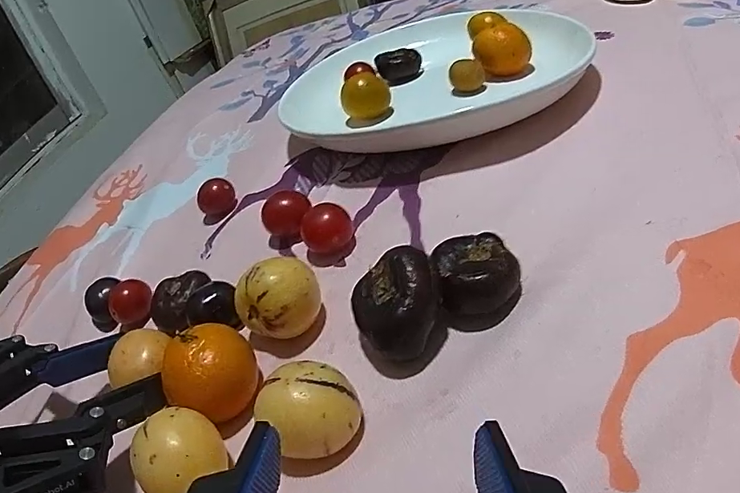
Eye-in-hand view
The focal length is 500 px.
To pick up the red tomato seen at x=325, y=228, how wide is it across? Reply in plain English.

28 mm

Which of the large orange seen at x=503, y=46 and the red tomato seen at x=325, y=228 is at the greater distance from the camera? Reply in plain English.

The large orange is the farther one.

